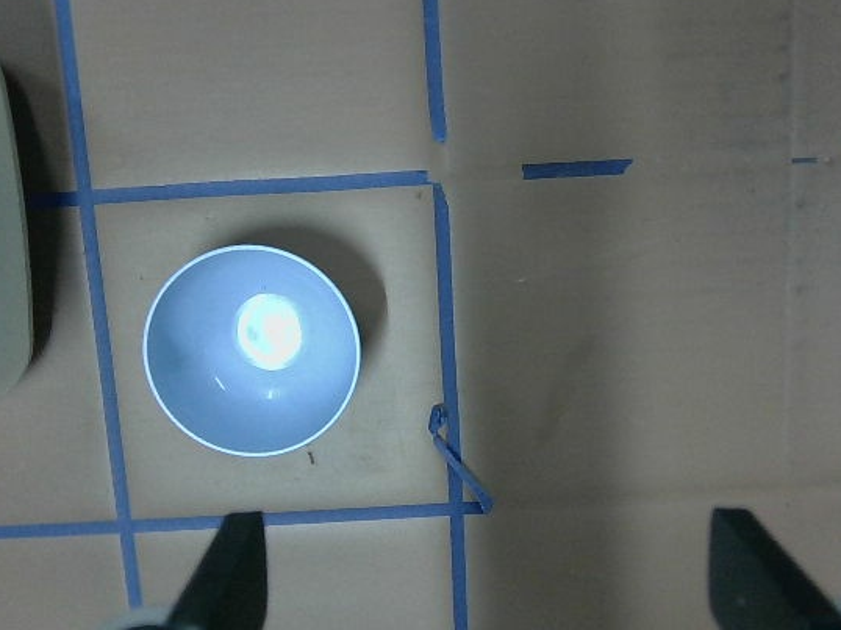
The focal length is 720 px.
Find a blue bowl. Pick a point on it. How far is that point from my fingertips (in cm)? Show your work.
Where the fingertips would meet: at (491, 517), depth ≈ 16.0 cm
Blue bowl: at (252, 349), depth ≈ 50.5 cm
Forward = object depth - fingertip depth = 50.5 - 16.0 = 34.5 cm
Right of the fingertips ≈ -14.1 cm
Down from the fingertips ≈ 0.8 cm
Straight-line distance = √(forward² + right² + down²) = √(34.5² + (-14.1)² + 0.8²) = 37.3 cm
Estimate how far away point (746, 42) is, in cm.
47.6
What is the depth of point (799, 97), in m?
0.480
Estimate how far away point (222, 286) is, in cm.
48.6
